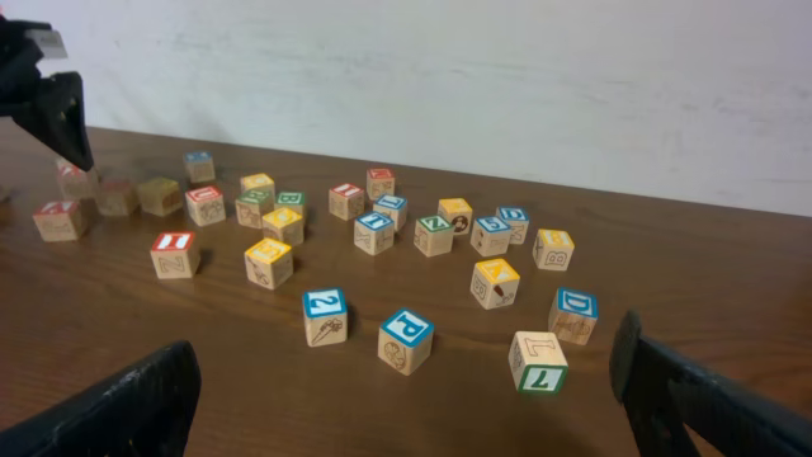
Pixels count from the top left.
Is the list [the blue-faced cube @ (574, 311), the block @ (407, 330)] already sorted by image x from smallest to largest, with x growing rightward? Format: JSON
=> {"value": "no"}
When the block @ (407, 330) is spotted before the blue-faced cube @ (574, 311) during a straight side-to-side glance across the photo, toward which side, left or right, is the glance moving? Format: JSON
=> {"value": "right"}
